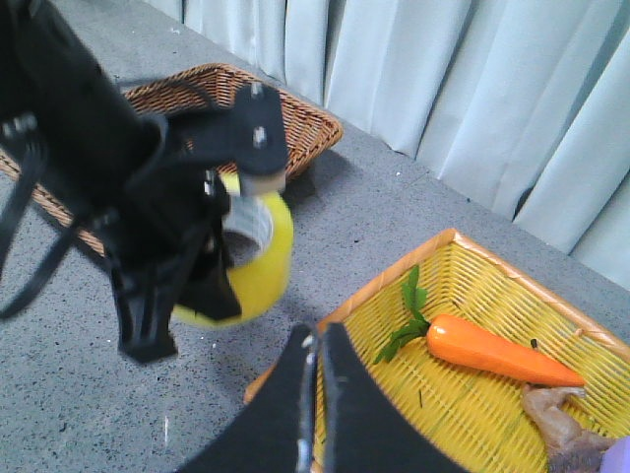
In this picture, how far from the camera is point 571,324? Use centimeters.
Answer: Point 571,324 sits about 43.9cm away.
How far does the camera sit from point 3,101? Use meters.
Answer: It's roughly 0.176m from the lens.
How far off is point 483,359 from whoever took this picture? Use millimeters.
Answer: That's 427mm.
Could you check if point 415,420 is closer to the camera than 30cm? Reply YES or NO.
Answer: NO
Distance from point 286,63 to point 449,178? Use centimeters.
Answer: That's roughly 32.2cm.
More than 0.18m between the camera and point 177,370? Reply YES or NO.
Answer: YES
